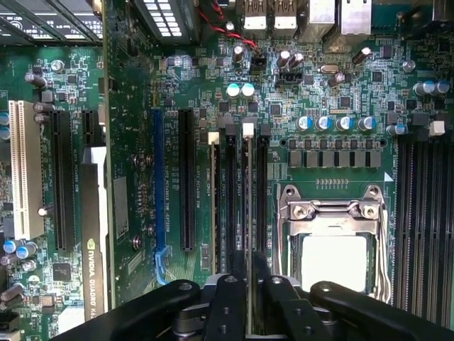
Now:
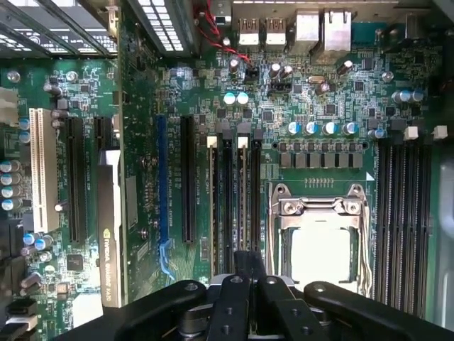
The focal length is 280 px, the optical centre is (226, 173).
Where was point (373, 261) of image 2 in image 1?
[391, 271]
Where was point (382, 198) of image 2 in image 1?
[402, 201]
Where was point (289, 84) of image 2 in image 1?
[299, 74]
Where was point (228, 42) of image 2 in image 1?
[231, 27]
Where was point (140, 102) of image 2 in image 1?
[132, 92]
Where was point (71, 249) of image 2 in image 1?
[57, 257]
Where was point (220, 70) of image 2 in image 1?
[222, 59]
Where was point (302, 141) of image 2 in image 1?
[313, 137]
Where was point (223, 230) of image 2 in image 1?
[226, 236]
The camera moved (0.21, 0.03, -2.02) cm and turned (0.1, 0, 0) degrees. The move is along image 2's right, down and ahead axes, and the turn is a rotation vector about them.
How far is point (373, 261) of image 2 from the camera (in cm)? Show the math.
In image 1: (391, 271)
Lens distortion: small
Corrected for the turn = (391, 271) rotated by (-0.1, 0, 0) degrees = (391, 272)
Disparity in x = 391 − 373 = 18 px
Pixels from centre = 391 − 226 = 165 px
Depth = (focal length × move right − pixels from centre × move ahead) / disparity = (280 × 0.21 − 165 × (-2.02)) / 18 = (58.8 − (-333.3)) / 18 = 392.1 / 18 = 21.8 cm
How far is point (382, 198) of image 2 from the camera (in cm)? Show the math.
In image 1: (402, 201)
Lens distortion: small
Corrected for the turn = (402, 201) rotated by (-0.1, 0, 0) degrees = (402, 201)
Disparity in x = 402 − 382 = 20 px
Pixels from centre = 402 − 226 = 176 px
Depth = (focal length × move right − pixels from centre × move ahead) / disparity = (280 × 0.21 − 176 × (-2.02)) / 20 = (58.8 − (-355.52)) / 20 = 414.32 / 20 = 20.7 cm
